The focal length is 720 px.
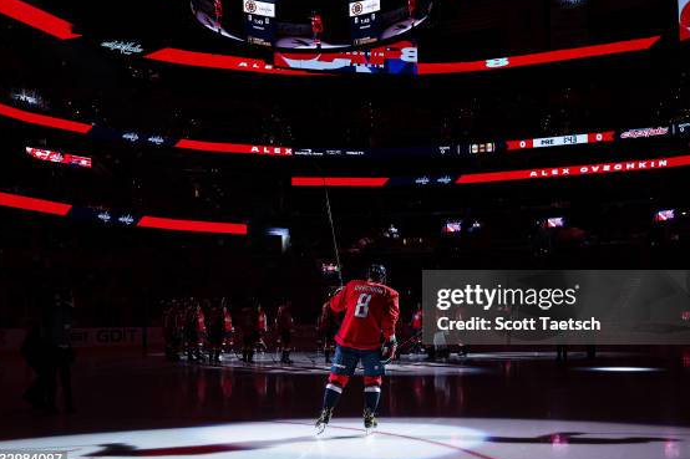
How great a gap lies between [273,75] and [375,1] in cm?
2739

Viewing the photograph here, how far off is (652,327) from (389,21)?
14.8 meters

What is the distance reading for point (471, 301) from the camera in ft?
85.5

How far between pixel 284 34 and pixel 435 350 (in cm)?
1042

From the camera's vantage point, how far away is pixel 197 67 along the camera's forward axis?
43.9 m

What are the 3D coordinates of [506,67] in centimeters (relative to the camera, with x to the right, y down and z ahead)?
(1005, -1009, 4447)

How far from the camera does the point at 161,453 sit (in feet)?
22.2

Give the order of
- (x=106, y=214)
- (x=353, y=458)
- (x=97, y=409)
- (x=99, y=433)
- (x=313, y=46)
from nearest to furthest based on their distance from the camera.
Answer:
(x=353, y=458) < (x=99, y=433) < (x=97, y=409) < (x=313, y=46) < (x=106, y=214)

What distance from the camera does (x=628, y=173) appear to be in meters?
41.1

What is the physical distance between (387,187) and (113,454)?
40.3 m

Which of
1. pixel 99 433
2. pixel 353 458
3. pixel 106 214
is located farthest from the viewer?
pixel 106 214

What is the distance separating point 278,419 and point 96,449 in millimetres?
2700

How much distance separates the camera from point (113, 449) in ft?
23.0

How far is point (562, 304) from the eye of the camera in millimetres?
25497

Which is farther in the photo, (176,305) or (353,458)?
(176,305)

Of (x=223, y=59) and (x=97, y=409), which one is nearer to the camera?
(x=97, y=409)

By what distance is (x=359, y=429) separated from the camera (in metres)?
8.25

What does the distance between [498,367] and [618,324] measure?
9247 millimetres

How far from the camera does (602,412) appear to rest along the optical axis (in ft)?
31.7

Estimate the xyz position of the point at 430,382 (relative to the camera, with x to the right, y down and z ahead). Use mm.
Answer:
(1707, 3062, 14354)

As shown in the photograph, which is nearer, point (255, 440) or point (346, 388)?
point (255, 440)

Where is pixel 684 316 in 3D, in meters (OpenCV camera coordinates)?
(11.66, 2.99, 24.53)

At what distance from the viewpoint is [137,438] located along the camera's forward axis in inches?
304
